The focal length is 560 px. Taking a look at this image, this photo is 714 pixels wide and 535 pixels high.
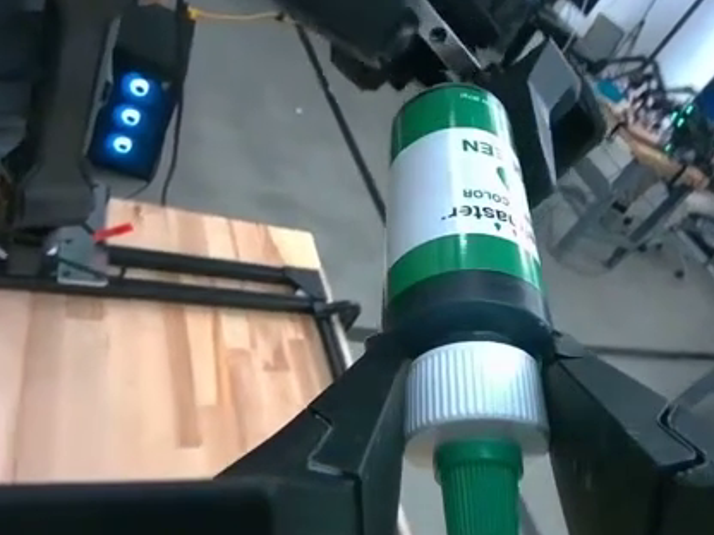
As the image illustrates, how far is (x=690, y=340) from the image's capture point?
3510mm

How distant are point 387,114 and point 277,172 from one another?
1346mm

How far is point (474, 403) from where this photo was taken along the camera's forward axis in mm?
87

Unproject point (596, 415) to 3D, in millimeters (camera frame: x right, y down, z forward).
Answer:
(34, 21, 76)

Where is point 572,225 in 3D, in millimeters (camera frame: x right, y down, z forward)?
(1367, -268, 3409)

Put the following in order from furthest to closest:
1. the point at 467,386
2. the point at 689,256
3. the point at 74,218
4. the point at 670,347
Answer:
the point at 689,256, the point at 670,347, the point at 74,218, the point at 467,386

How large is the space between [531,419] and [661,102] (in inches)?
162.78

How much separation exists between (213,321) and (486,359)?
0.706 m

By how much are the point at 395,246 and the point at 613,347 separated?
323.6 cm

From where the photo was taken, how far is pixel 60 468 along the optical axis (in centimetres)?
55.9

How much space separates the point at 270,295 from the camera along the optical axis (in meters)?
0.825

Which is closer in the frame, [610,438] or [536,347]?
[610,438]

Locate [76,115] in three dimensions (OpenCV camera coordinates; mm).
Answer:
(-258, -141, 556)

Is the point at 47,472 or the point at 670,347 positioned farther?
the point at 670,347

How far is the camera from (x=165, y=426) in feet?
2.076

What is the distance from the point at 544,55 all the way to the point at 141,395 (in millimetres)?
588

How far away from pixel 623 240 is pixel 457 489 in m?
3.916

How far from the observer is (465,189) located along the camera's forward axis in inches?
4.57

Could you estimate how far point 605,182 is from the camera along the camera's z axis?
10.638 ft

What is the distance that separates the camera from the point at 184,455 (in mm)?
618

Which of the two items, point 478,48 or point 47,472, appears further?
point 47,472

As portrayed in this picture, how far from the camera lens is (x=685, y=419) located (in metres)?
0.068

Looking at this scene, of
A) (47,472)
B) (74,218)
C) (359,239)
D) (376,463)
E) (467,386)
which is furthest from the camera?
(359,239)
